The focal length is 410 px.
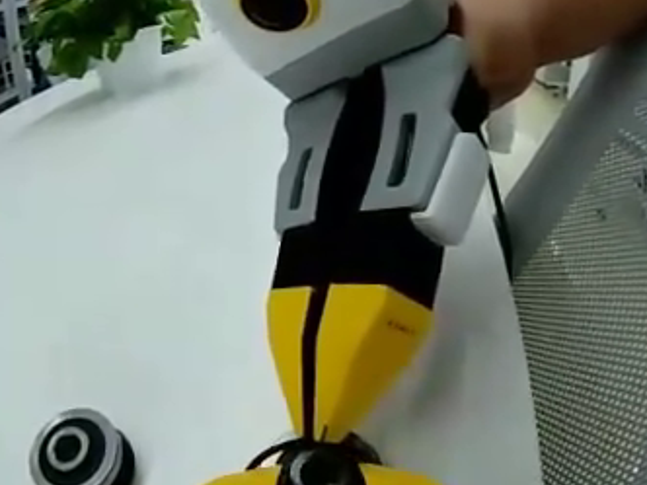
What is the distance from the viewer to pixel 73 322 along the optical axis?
20.0 cm

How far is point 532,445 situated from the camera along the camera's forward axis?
13.6cm

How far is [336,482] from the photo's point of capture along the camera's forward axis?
0.12m

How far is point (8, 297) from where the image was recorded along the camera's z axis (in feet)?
0.72

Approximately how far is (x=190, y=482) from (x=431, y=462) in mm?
91

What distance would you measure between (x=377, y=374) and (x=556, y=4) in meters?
0.21

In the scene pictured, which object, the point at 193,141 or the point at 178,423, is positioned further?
the point at 193,141

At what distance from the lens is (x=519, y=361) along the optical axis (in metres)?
0.17

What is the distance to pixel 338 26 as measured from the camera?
12.0 cm

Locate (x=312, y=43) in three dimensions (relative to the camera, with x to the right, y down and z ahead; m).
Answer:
(-0.004, -0.067, 0.128)

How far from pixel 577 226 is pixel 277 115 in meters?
0.37

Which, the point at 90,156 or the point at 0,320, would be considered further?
the point at 90,156

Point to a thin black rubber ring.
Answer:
(273, 450)

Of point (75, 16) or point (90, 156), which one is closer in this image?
point (90, 156)

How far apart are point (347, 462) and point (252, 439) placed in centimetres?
4.7

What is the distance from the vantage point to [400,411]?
155 millimetres

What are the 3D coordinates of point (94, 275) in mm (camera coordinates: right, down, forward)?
(-146, 18, 235)

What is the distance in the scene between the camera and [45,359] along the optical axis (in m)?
0.18
